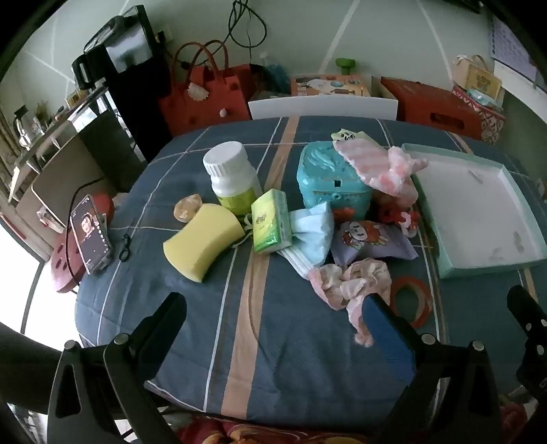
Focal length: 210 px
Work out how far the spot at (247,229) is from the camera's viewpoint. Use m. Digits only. 0.267
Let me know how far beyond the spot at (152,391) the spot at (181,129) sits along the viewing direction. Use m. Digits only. 0.412
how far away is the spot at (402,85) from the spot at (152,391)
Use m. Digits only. 0.916
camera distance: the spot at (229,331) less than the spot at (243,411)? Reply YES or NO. NO.
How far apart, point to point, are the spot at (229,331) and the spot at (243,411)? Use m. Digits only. 0.089
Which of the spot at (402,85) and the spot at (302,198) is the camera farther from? spot at (402,85)
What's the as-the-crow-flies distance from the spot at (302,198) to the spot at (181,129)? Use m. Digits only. 0.528
